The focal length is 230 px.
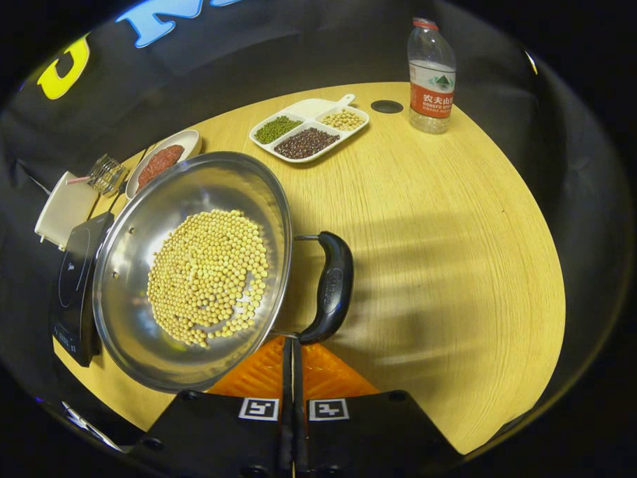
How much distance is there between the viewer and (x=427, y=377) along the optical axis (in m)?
0.133

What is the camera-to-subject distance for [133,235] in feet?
0.741

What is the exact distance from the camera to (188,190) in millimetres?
239

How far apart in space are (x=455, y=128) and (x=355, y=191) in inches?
8.74

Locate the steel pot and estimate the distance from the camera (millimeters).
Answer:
(140,224), 231 millimeters

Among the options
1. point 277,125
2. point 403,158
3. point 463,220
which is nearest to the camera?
point 463,220

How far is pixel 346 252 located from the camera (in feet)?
0.430

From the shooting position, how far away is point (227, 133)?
37.1cm

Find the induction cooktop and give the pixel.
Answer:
(72,287)

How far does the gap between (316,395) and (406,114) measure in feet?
1.301

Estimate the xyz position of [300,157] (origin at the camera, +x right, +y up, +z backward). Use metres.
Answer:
(-0.020, 0.115, -0.260)

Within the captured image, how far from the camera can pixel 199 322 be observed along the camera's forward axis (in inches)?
7.47

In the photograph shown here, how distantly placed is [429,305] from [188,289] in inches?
9.43

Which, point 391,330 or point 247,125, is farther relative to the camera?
point 247,125

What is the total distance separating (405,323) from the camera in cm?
16.1

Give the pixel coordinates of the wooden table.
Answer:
(459, 266)

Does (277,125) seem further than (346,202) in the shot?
Yes

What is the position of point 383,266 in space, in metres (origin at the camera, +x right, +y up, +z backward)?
(0.057, -0.027, -0.190)

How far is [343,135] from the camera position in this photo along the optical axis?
0.851 feet

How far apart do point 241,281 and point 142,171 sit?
424 mm
